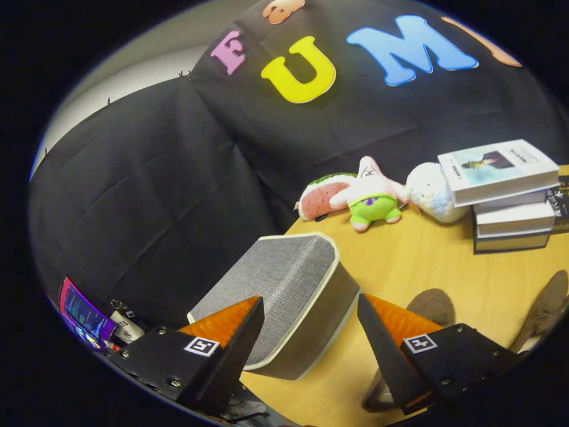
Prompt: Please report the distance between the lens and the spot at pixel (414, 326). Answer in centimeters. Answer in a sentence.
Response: The spot at pixel (414, 326) is at a depth of 7.2 cm.

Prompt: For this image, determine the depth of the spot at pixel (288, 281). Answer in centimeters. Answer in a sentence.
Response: The spot at pixel (288, 281) appears at a camera distance of 24.1 cm.

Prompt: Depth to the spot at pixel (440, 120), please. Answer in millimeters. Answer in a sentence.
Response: From the lens, the spot at pixel (440, 120) is about 377 mm away.

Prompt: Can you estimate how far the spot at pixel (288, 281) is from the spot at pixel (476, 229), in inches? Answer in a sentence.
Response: The spot at pixel (476, 229) and the spot at pixel (288, 281) sit about 12.8 in from each other.

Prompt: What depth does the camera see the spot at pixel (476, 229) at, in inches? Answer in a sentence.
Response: In camera coordinates, the spot at pixel (476, 229) has a depth of 8.1 in.

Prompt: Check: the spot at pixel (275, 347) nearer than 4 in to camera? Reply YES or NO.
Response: NO.

